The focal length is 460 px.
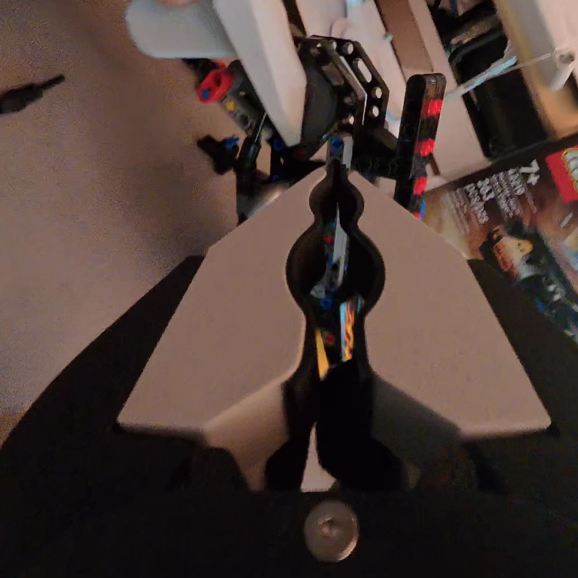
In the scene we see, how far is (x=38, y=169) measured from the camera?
0.212 metres

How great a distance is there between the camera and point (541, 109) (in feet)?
0.951

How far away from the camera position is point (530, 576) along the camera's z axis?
0.163ft

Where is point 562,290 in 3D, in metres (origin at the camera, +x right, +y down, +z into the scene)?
(0.168, -0.002, 0.266)

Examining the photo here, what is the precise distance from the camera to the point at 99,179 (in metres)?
0.231

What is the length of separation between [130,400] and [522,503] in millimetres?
54

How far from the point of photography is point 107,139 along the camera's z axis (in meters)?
0.236

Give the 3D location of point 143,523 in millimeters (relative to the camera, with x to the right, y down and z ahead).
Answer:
(-15, 24, 57)

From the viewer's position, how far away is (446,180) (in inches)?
11.95

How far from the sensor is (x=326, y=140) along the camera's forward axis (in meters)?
0.180

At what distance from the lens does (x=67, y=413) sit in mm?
73

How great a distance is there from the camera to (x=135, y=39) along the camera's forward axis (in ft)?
0.542

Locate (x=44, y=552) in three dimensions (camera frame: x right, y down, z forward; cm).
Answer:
(-2.6, 2.7, 5.9)
